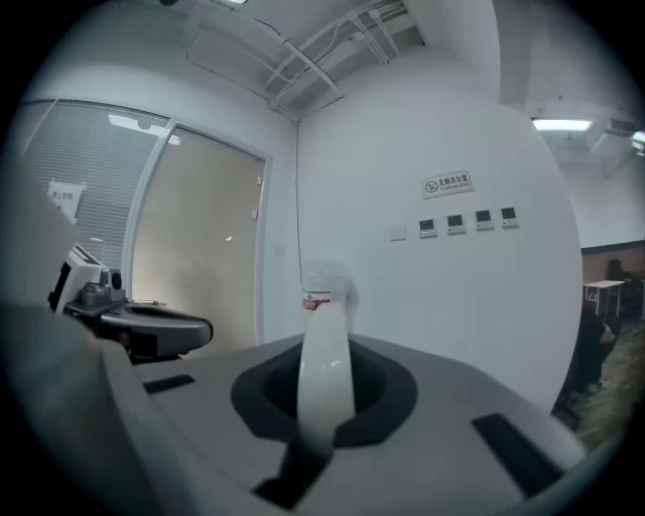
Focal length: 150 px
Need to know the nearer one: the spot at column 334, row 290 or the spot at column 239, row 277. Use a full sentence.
From the camera's viewpoint, the closer of the spot at column 334, row 290 and the spot at column 239, row 277 is the spot at column 334, row 290.
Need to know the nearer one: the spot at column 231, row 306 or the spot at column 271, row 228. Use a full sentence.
From the camera's viewpoint, the closer of the spot at column 231, row 306 and the spot at column 271, row 228 is the spot at column 231, row 306.
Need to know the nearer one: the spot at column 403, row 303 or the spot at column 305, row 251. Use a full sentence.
From the camera's viewpoint, the closer of the spot at column 403, row 303 and the spot at column 305, row 251 is the spot at column 403, row 303.
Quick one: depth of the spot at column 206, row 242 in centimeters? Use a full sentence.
Relative to the camera, the spot at column 206, row 242 sits at a depth of 94.6 cm.
